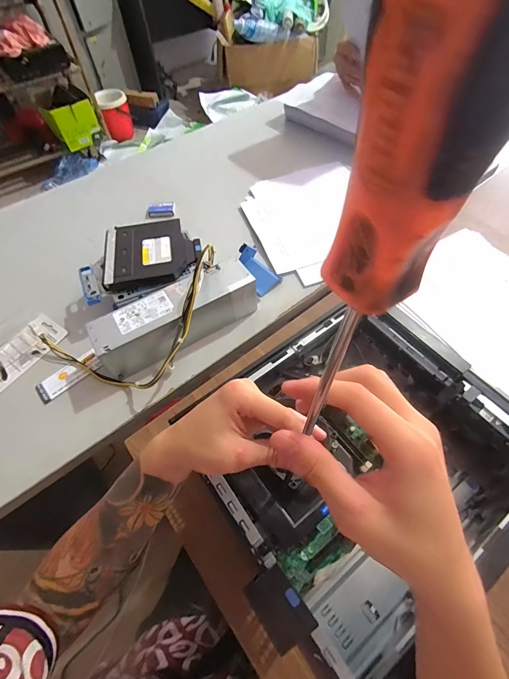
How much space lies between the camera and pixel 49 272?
90.3 cm

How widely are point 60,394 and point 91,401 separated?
51 mm

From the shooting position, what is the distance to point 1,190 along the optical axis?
201.2cm

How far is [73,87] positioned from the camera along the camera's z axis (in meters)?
2.077

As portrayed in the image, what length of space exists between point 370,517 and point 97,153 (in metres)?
2.636

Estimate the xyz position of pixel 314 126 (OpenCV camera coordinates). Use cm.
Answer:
(16.2, -57.2, 88.0)

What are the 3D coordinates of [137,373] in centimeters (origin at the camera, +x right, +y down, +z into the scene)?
(-17.2, 5.1, 48.3)

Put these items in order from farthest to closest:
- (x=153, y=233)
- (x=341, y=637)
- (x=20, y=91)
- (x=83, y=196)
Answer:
1. (x=20, y=91)
2. (x=83, y=196)
3. (x=153, y=233)
4. (x=341, y=637)

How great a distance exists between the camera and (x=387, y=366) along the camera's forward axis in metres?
0.473

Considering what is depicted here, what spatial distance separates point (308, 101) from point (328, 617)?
40.86 inches

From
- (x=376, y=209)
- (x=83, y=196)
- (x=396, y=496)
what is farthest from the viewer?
(x=83, y=196)

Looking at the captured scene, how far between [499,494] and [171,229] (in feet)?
1.909

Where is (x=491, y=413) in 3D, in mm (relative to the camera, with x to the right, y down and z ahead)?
(257, 80, 355)

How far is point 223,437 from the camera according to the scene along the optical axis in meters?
0.247

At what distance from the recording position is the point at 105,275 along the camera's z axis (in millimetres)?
505

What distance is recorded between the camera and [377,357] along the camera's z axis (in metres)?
0.482

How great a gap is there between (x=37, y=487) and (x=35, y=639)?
0.176 metres

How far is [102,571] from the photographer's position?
0.298 metres

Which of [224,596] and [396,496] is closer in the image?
[396,496]

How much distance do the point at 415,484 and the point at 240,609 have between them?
0.946 ft

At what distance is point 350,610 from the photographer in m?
0.335

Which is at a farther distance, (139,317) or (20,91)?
(20,91)

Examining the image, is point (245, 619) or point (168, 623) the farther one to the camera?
point (168, 623)
